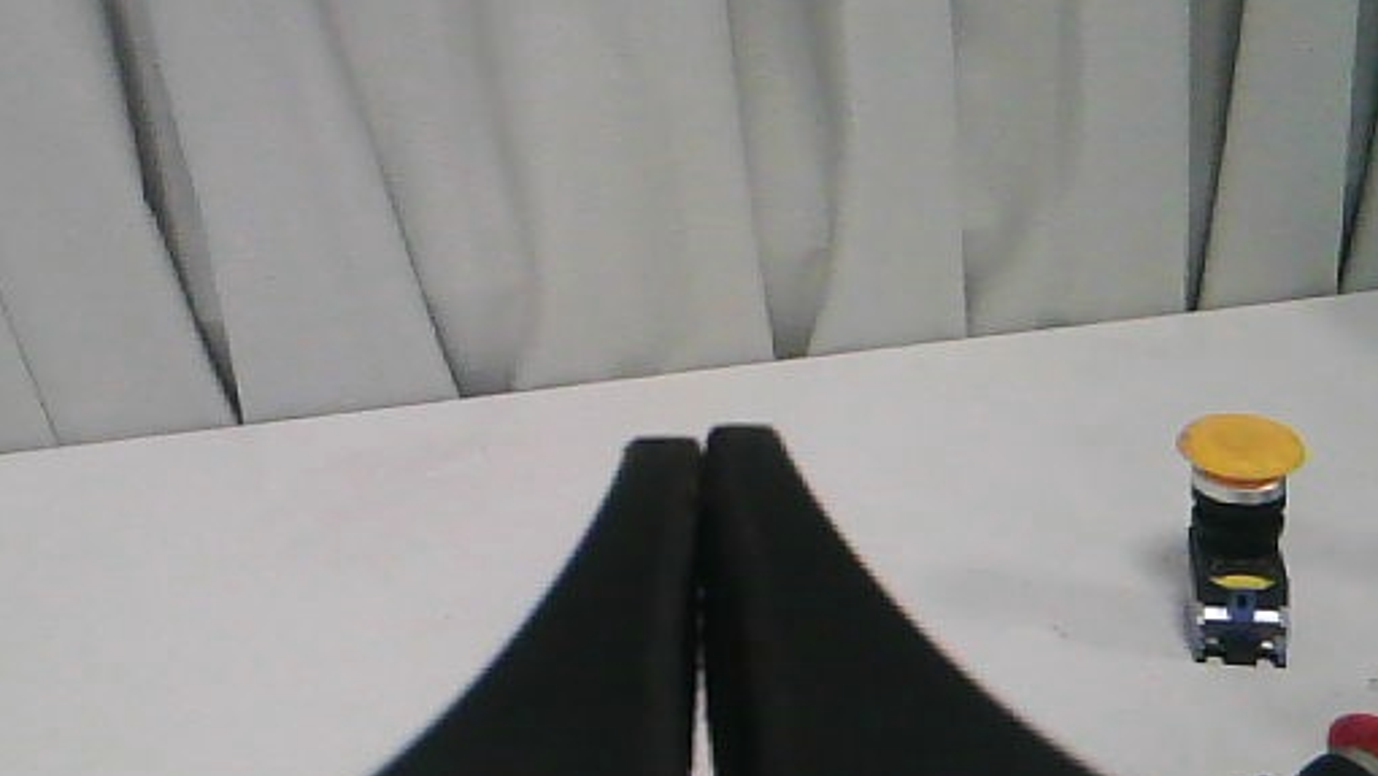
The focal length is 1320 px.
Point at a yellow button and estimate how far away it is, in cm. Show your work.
Pixel: (1241, 447)
Endpoints: (1182, 451), (1309, 451)
Apparent span = 1309 - 1182 = 127 px
True span: about 3.9 cm
Depth = focal length * true span / apparent span = 1320 * 3.9 / 127 = 40.5 cm
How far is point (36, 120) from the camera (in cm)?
59.7
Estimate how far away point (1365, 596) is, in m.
0.48
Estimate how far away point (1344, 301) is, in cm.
70.7
